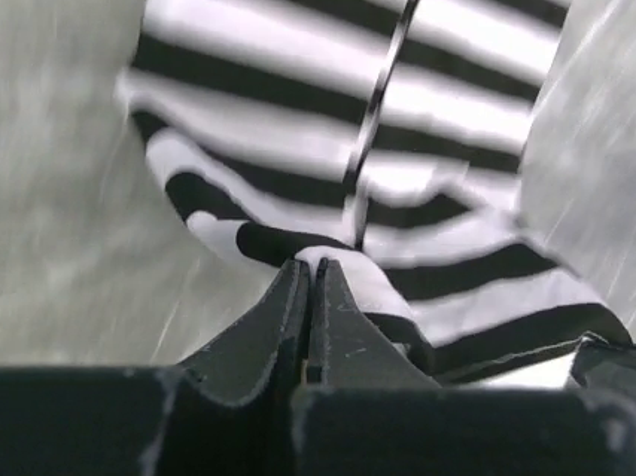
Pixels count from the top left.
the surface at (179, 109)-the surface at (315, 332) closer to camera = the surface at (315, 332)
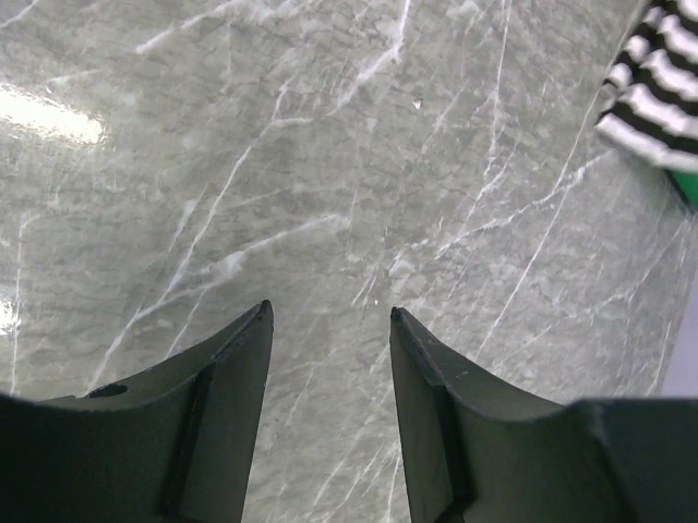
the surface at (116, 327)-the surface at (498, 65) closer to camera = the surface at (116, 327)
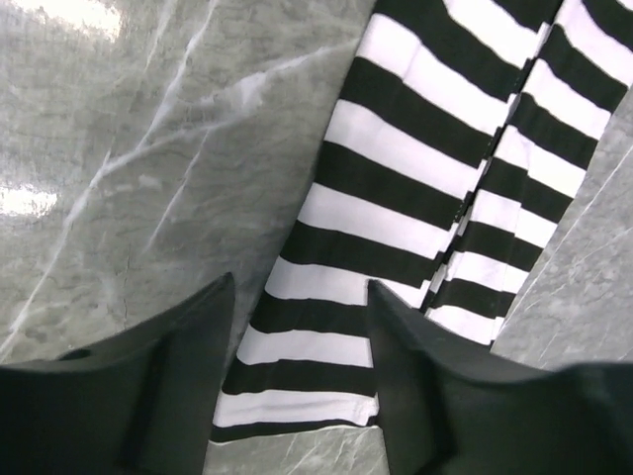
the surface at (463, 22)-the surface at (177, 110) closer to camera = the surface at (177, 110)
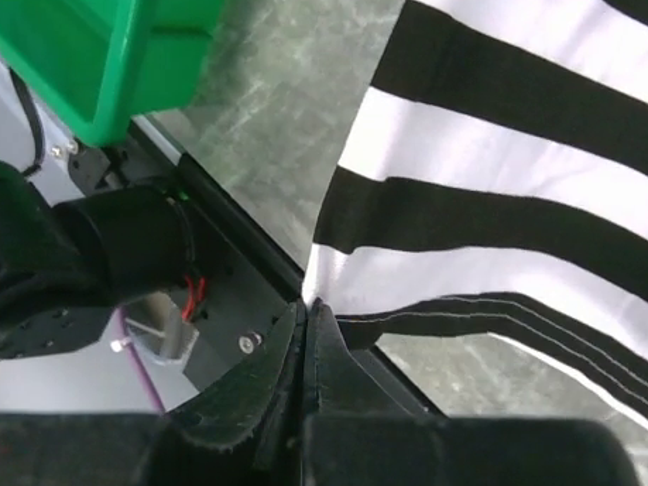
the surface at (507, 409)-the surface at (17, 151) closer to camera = the surface at (507, 409)
